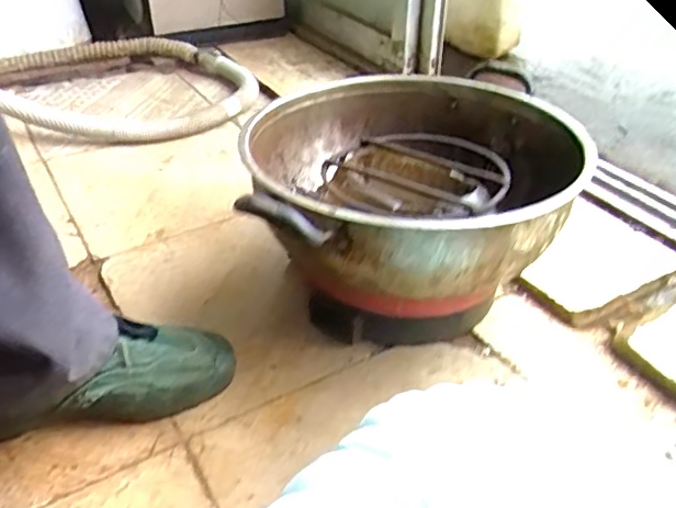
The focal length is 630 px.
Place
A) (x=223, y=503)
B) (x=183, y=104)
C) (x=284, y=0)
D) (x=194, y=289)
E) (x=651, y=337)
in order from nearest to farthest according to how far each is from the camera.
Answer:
(x=223, y=503)
(x=651, y=337)
(x=194, y=289)
(x=183, y=104)
(x=284, y=0)

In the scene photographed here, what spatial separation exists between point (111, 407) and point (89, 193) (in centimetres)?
40.5

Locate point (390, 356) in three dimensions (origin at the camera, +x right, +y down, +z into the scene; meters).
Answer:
(0.051, 0.100, 0.614)

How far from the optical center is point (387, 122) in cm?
78.0

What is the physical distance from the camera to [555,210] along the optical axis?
1.682 feet

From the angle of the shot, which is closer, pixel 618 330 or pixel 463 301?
pixel 463 301

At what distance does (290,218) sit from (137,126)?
1.992ft

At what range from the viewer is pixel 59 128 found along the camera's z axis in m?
0.97

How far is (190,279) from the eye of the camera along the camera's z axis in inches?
28.82

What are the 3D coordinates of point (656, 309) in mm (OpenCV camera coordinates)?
(333, 58, 657)

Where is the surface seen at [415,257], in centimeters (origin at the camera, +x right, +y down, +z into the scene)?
(6.2, 0.3, 50.2)

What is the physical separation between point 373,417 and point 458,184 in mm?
284

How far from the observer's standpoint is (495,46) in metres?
1.02

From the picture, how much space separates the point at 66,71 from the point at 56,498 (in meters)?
0.91

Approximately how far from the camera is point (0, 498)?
1.634 ft

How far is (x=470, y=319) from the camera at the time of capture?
0.64 metres

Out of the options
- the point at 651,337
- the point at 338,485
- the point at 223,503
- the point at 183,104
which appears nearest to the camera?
the point at 338,485

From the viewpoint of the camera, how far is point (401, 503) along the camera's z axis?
40.7 cm

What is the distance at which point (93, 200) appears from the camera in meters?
0.85

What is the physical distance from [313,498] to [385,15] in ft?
2.94

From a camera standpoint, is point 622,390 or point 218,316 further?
point 218,316

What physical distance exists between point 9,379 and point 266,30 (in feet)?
3.04

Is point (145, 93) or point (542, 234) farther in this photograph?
point (145, 93)
